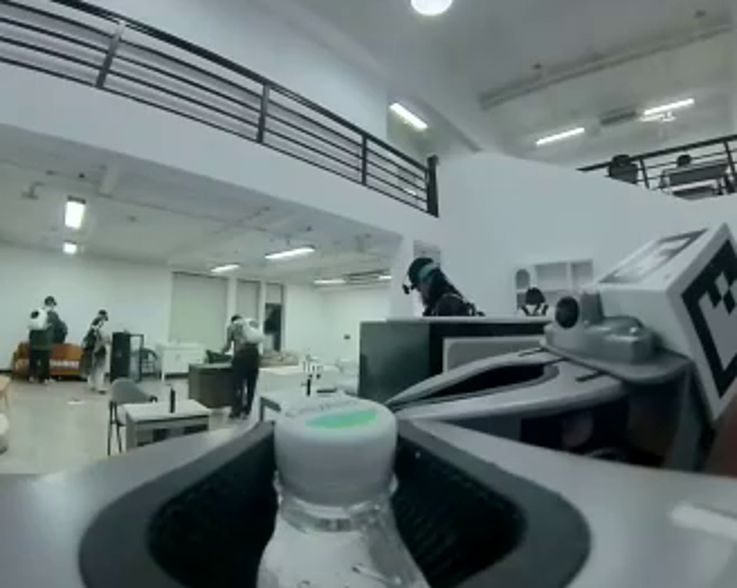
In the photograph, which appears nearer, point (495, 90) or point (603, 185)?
point (603, 185)

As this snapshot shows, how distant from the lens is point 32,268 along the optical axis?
4216 mm

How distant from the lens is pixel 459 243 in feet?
15.769

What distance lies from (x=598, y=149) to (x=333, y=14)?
6.354 m

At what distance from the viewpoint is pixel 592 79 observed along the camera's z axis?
5082 millimetres

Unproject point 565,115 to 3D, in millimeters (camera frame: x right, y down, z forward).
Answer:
(4288, -3692, 6237)

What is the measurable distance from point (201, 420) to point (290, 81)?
361.3 cm

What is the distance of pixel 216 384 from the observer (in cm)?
478.9

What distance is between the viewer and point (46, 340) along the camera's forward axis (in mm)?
4627

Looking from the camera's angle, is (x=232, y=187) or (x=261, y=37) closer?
(x=232, y=187)

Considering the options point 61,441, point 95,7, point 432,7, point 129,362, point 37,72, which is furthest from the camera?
point 129,362

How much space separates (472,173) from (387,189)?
135.1 cm

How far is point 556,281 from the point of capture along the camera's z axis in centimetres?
392.1

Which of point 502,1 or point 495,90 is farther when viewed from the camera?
point 495,90

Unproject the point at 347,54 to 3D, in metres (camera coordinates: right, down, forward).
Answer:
(-0.237, -3.330, 4.062)

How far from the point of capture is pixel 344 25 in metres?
3.796

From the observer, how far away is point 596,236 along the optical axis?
3657 mm

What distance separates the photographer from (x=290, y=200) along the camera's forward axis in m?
3.071

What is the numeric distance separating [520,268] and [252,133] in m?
3.540

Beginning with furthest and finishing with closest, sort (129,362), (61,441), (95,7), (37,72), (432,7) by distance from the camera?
(129,362) → (432,7) → (61,441) → (95,7) → (37,72)

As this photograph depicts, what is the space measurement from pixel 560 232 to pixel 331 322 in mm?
4850

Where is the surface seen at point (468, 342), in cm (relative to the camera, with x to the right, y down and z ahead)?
(14.4, 7.0, 48.6)

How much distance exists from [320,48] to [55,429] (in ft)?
19.173
